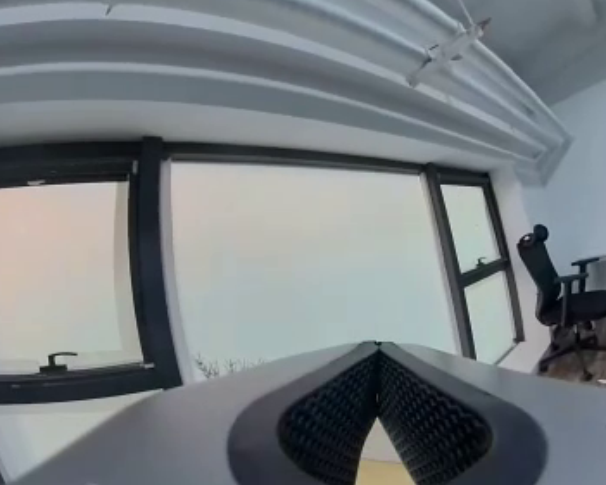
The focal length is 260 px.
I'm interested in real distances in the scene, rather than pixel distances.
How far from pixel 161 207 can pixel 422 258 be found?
1.43 meters

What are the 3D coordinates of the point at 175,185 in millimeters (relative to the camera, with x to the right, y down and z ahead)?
(-544, -227, 1083)

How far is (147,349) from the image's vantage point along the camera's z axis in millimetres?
891

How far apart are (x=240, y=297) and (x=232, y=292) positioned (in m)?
0.04

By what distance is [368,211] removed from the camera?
1434 mm

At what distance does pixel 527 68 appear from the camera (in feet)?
6.48

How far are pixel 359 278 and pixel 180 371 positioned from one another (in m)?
0.91

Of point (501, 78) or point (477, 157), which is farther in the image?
point (477, 157)

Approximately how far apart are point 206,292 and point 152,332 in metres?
0.26

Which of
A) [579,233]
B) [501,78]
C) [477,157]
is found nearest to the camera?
[501,78]

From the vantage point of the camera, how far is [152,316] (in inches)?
35.75

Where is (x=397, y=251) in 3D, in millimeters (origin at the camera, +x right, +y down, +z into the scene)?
(553, 59, 1468)

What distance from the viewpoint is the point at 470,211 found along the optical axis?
180.3 cm

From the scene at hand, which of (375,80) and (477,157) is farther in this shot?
(477,157)

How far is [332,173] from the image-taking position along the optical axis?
1377 mm

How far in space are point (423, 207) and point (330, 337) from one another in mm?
1043

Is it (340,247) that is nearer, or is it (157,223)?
(157,223)

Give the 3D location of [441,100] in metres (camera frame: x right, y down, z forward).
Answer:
(0.769, -0.826, 1.225)

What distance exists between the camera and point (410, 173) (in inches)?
62.82

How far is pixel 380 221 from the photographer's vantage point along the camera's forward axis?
1455mm

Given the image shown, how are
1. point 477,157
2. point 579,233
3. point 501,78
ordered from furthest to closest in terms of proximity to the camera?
point 579,233
point 477,157
point 501,78

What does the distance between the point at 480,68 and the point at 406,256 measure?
113.0 cm

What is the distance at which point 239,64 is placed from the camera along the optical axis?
901mm
